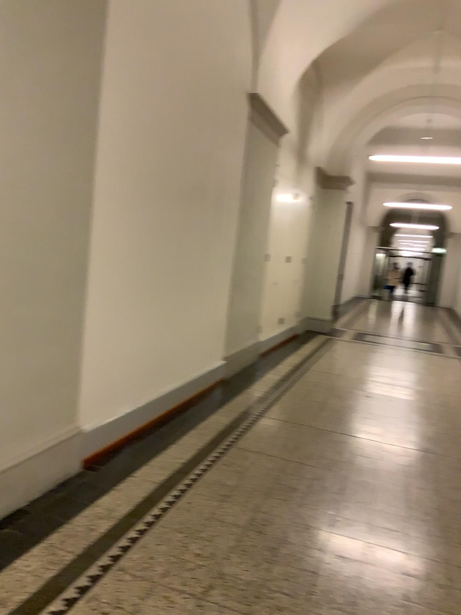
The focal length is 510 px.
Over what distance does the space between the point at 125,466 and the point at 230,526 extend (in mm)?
860

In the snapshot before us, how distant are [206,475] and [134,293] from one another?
4.13 feet

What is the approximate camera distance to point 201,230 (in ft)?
14.1

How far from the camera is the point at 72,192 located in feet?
8.66

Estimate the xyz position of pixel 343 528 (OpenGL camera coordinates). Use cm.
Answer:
(60, -121, -271)

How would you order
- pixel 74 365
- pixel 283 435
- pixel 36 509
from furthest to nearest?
pixel 283 435 > pixel 74 365 > pixel 36 509

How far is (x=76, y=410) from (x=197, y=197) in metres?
1.99

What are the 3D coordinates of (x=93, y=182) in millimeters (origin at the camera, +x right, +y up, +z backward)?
(-748, 650, -2805)

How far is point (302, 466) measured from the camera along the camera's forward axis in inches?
136

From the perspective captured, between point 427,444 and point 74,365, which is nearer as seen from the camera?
point 74,365

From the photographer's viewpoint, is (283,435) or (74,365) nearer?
(74,365)

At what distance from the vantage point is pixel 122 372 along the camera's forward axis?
11.2ft

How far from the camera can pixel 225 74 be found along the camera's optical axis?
436 centimetres

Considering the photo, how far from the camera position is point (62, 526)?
244 centimetres

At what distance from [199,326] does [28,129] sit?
256 centimetres

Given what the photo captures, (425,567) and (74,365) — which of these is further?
(74,365)

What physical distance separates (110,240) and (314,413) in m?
2.58

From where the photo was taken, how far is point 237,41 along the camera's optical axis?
452 centimetres

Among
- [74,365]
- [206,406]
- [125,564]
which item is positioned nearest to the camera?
[125,564]

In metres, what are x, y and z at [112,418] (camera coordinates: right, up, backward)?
(-0.77, -0.77, -3.35)

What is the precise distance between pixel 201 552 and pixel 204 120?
3.10 m

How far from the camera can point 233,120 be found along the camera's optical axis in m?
4.66

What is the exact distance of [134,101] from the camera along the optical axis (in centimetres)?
307
